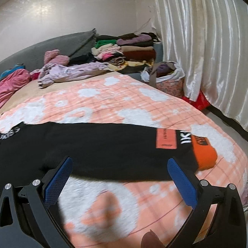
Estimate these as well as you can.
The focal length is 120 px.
Subtracting the depth of the spot at <68, 211> from that of the orange cuff near <204, 154> gives 0.052m.
Measured from the camera, the spot at <212, 95> is 1.109m away.
Of the spot at <86, 82> and the full bag near <167, 80>, the one sitting further away is the full bag near <167, 80>.
In this image, the depth of the spot at <198, 100> is roughly 1.156m.
As the crow flies, the orange cuff near <204, 154> to the full bag near <167, 80> is 1.272m.
Ranking the spot at <37, 53> and the spot at <104, 185> by depth, the farther comes out as the spot at <37, 53>.
